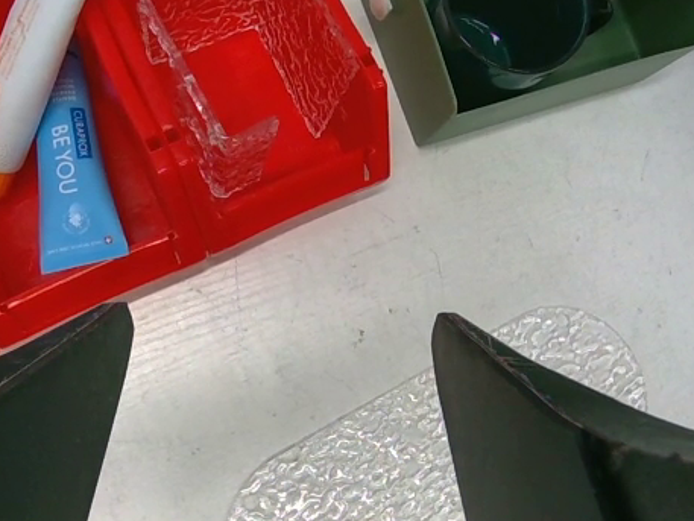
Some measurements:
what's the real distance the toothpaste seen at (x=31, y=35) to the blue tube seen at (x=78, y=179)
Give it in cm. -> 7.4cm.
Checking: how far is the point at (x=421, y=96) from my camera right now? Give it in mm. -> 372mm.
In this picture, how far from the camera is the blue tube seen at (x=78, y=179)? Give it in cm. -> 30.6cm.
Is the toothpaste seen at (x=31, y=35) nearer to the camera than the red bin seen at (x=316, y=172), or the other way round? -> The toothpaste.
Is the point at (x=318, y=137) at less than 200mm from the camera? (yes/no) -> No.
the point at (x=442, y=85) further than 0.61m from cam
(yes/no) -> No.
